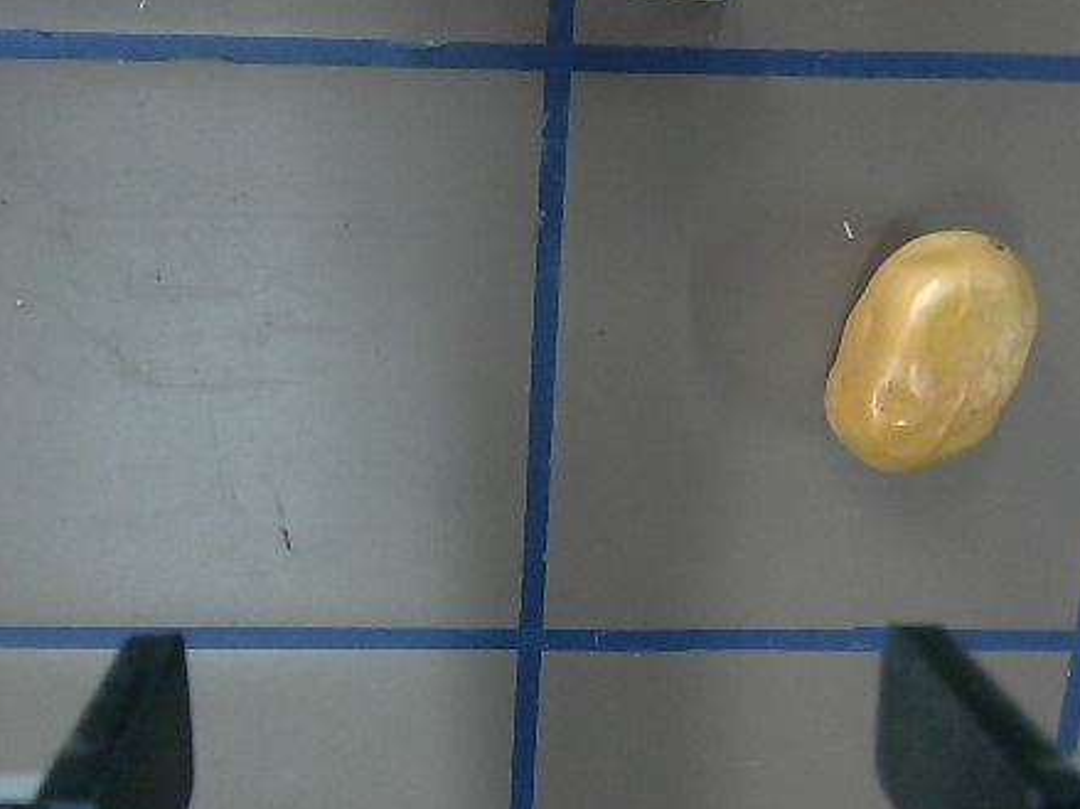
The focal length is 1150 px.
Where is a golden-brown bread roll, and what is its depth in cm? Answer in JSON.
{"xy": [931, 347], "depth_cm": 40.8}
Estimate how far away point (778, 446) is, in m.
0.469
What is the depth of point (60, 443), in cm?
45.9
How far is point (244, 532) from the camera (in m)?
0.470
